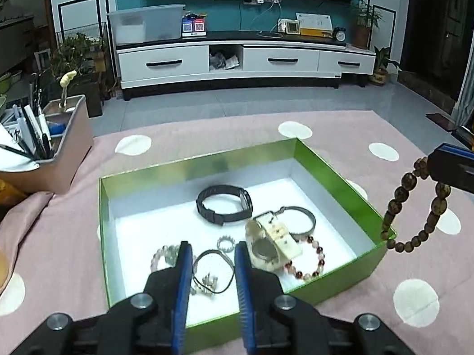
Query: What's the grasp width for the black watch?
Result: I'd say 2.7 in.
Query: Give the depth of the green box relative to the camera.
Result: It's about 14.2 in away.
